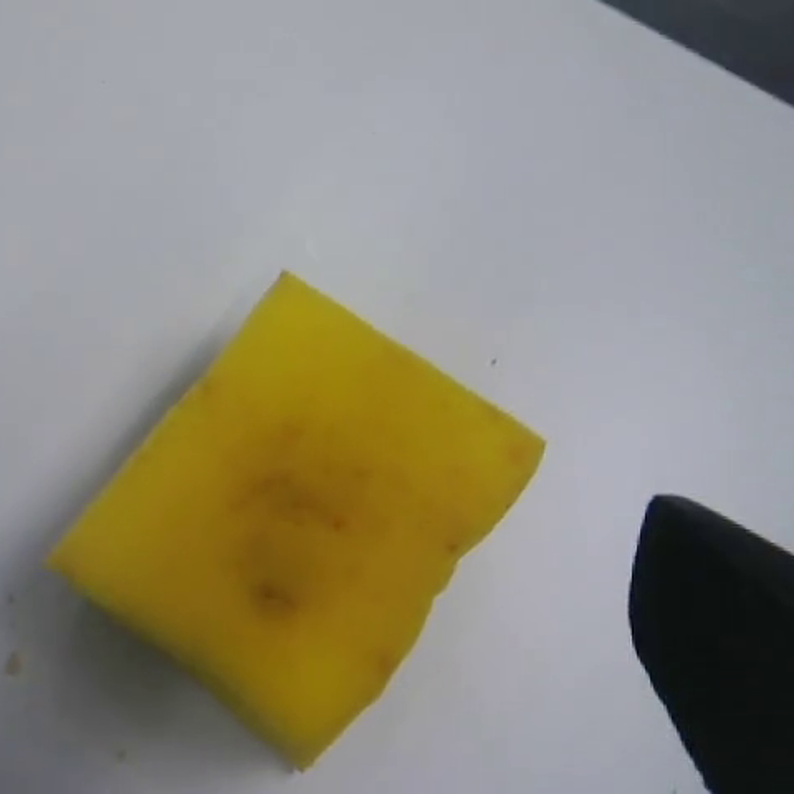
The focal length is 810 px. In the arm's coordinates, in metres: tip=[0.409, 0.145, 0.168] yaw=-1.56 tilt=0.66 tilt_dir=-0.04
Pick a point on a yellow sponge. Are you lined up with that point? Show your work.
Yellow sponge: pixel (280, 538)
Going straight down, the gripper lands at: (275, 604)
Error right in the image ≈ 0.001 m
Error up in the image ≈ 0.020 m
Image right, in the arm's axes = (cos(yaw), sin(yaw)) = (cos(-1.56), sin(-1.56)) = (0.011, -1.000)
Image up, in the arm's axes = (-sin(yaw), cos(yaw)) = (1.000, 0.011)
Move = error right · image right + error up · image up = 0.001 · (0.011, -1.000) + 0.020 · (1.000, 0.011) = (0.020, -0.001) m
Goal = tip + move = (0.409, 0.145) + (0.020, -0.001) = (0.429, 0.144) m
Length of the move = √(0.020² + (-0.001)²) = 0.02002 m
Lined up (within 0.02 m)? 0.02002 ≥ 0.02, so no
